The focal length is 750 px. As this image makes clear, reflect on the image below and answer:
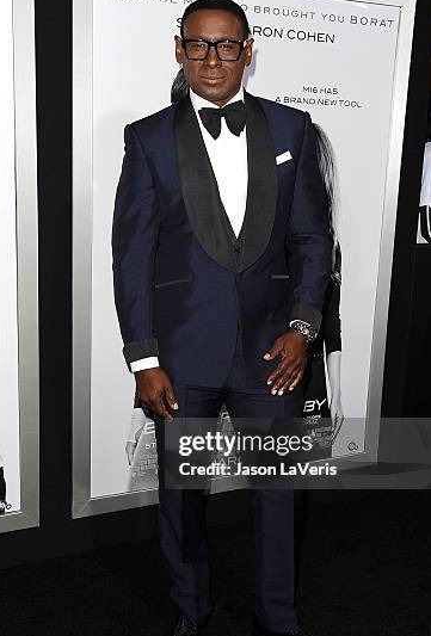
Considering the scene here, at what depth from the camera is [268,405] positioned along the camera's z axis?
2.11 m

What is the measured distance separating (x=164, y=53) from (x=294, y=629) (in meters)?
1.90

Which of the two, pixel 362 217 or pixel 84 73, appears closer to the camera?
pixel 84 73

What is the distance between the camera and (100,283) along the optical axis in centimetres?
266

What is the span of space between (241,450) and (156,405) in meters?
0.36

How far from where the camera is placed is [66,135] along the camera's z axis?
2.51m

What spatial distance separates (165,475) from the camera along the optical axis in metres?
2.19

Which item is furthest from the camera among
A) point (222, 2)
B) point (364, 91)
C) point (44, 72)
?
point (364, 91)

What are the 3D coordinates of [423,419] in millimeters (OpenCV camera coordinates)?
(961, 470, 3479)

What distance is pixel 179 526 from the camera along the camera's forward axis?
219cm

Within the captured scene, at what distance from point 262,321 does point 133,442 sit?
970 mm

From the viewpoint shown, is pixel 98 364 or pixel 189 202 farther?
pixel 98 364

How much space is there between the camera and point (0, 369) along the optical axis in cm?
260

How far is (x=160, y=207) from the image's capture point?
2055 mm

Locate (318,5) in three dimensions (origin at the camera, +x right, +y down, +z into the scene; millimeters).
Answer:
(373, -1137, 2761)

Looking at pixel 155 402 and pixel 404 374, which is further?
pixel 404 374

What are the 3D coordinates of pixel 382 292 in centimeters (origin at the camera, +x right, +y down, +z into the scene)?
(70, -11, 317)

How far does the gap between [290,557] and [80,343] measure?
1.05m

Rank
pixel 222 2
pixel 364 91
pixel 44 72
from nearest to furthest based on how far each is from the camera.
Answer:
1. pixel 222 2
2. pixel 44 72
3. pixel 364 91

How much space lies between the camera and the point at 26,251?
2.53 m

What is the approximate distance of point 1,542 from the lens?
2.75 metres

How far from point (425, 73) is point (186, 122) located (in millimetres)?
1433

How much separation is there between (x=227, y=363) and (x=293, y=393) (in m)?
0.22
